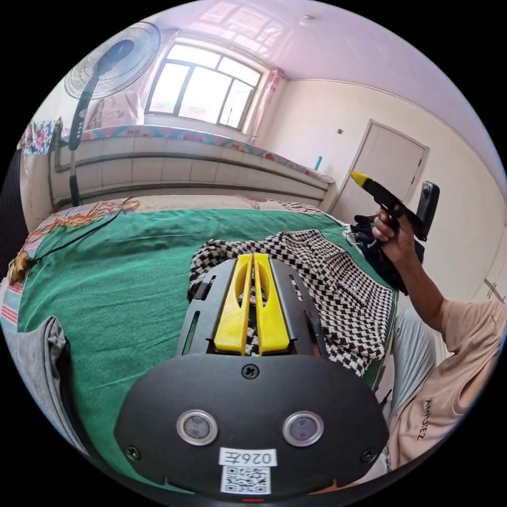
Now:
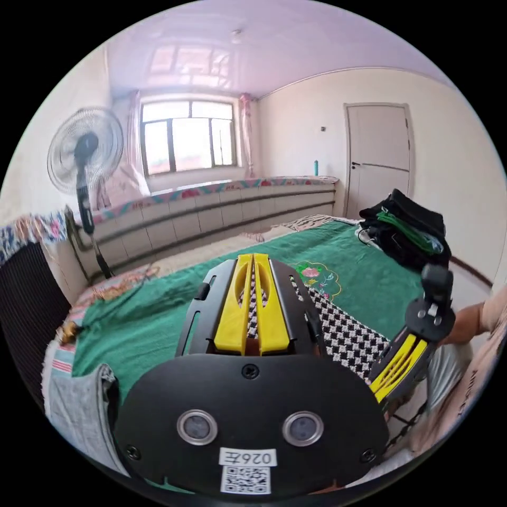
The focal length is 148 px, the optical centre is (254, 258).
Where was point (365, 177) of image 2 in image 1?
[359, 190]
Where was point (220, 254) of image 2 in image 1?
[213, 207]
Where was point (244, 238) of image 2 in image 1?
[238, 200]
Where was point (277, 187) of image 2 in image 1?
[278, 165]
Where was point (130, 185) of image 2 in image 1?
[129, 114]
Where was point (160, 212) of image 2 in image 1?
[154, 146]
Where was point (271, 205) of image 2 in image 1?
[266, 179]
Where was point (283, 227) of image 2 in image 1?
[278, 204]
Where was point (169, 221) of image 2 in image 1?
[160, 159]
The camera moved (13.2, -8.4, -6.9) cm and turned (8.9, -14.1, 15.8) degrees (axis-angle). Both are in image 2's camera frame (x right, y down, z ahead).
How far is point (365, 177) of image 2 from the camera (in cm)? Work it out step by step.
Match in image 1: (359, 190)
Lens distortion: too large to triangulate
Depth by eye: about 208.3 cm
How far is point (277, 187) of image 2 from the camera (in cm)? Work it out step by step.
Match in image 1: (278, 165)
Lens distortion: too large to triangulate
Depth by eye: about 186.1 cm
